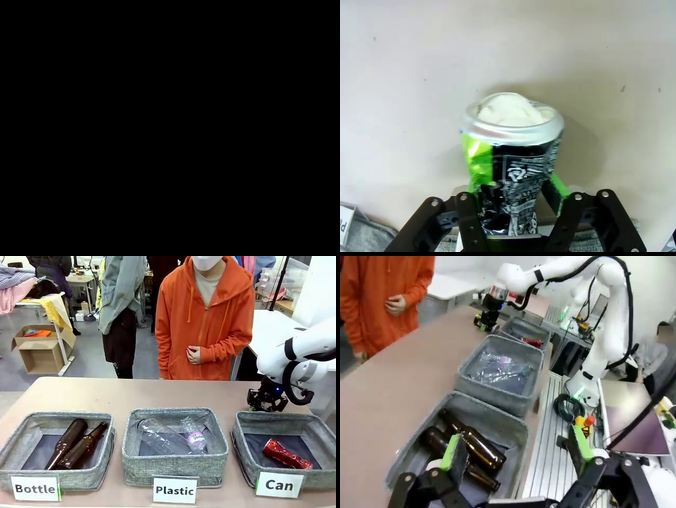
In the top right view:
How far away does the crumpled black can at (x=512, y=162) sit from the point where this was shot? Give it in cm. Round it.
About 10cm

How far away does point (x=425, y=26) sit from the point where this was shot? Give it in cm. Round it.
About 12cm

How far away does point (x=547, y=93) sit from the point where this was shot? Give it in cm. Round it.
About 13cm

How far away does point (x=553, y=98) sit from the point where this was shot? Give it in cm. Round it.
About 13cm

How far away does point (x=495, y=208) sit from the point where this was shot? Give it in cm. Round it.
About 11cm

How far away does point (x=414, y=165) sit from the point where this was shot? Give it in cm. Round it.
About 17cm

